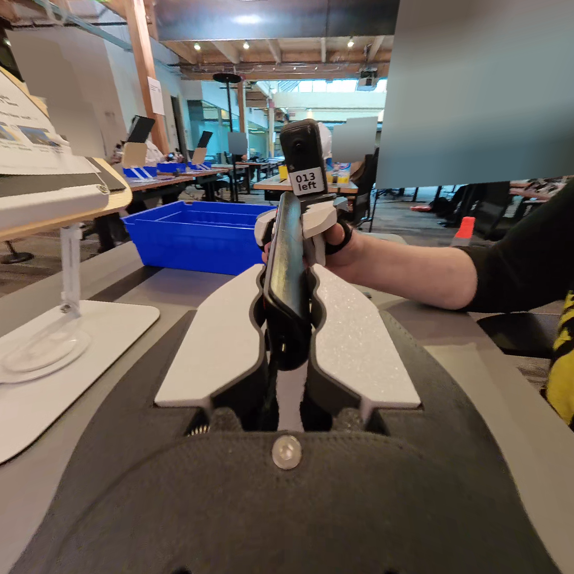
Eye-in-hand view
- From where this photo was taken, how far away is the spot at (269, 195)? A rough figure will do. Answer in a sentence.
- The depth is 76 inches.
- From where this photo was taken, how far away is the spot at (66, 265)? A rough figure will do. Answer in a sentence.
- The depth is 12 inches.
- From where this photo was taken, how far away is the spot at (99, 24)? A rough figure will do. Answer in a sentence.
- The depth is 172 inches.
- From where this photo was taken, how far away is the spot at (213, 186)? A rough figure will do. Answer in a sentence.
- The depth is 157 inches.
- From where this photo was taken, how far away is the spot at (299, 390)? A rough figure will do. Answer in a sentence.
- The depth is 10 inches.
